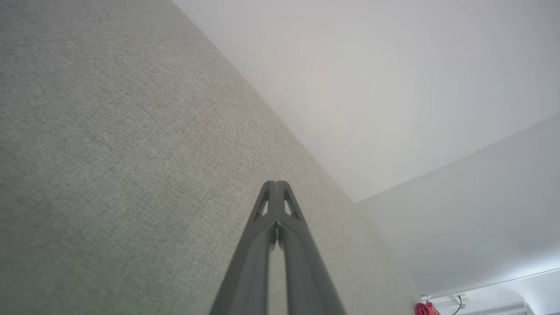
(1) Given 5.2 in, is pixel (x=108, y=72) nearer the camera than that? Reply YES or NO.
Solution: NO
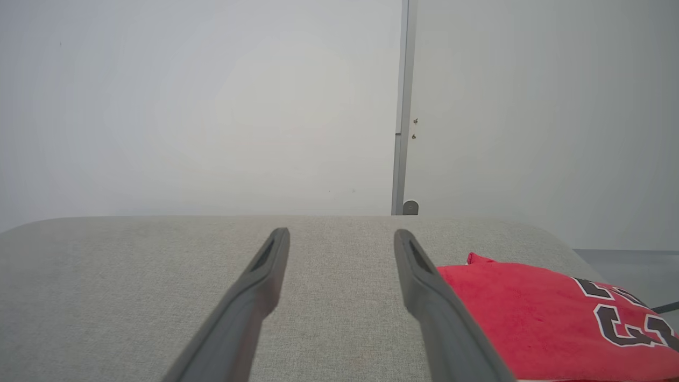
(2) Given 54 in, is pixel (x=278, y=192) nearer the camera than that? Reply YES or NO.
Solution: YES
